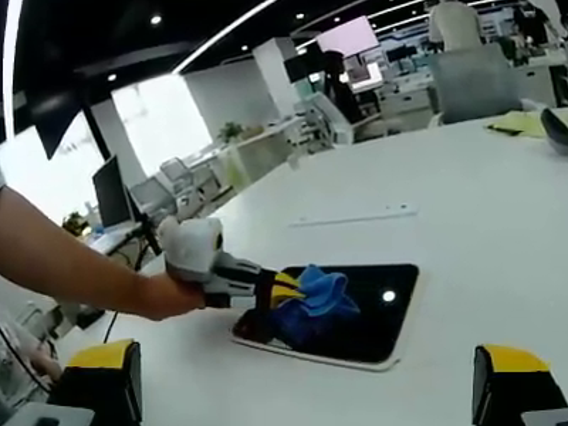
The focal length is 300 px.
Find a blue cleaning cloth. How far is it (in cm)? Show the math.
Pixel: (301, 320)
Edges: (272, 323), (345, 284)
Apparent size = sqrt((345 - 272)^2 + (323 - 284)^2) = 83 px
Physical size ≈ 10.4 cm
Distance = focal length * physical size / apparent size = 300 * 10.4 / 83 = 37.6 cm
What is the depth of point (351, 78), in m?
2.946
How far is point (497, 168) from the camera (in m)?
0.502
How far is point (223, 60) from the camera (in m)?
5.488
